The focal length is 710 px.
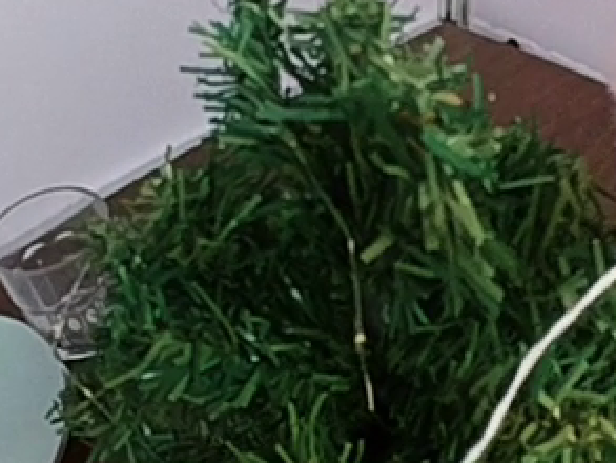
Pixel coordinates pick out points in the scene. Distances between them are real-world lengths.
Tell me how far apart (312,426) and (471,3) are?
2.576 feet

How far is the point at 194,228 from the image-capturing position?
0.643 feet

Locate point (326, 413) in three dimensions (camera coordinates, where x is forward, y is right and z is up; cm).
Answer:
(16.5, 0.4, -4.3)

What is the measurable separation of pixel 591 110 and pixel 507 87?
0.294 ft

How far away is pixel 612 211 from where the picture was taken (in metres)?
0.523

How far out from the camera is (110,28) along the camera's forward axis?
565mm

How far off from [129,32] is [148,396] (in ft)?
1.549

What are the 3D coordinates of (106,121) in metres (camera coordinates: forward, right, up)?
(0.601, -0.177, 0.098)

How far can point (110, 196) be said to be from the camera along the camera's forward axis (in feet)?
1.981

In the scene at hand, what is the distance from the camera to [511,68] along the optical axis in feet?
2.341

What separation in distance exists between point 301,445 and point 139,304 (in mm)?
54

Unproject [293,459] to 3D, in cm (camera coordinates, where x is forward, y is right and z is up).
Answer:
(15.4, -0.4, -5.1)

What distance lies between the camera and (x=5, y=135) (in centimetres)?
53.9

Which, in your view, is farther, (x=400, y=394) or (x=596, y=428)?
(x=400, y=394)

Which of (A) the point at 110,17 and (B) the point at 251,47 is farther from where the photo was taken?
(A) the point at 110,17

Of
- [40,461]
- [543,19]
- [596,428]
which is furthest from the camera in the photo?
[543,19]

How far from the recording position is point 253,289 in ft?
0.635

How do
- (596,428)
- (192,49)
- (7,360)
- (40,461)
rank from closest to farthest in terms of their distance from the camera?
(596,428), (40,461), (7,360), (192,49)

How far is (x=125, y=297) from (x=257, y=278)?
1.48 inches

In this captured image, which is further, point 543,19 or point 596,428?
point 543,19

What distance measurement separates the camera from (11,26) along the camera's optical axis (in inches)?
19.81

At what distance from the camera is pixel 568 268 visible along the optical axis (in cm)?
15.6

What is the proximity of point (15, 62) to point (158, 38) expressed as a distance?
0.440 feet
